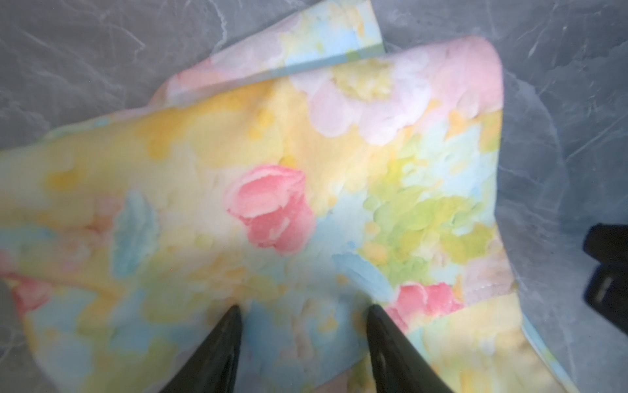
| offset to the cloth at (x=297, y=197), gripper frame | 0.4 centimetres to the left / 4.7 centimetres up / 1.5 centimetres forward |
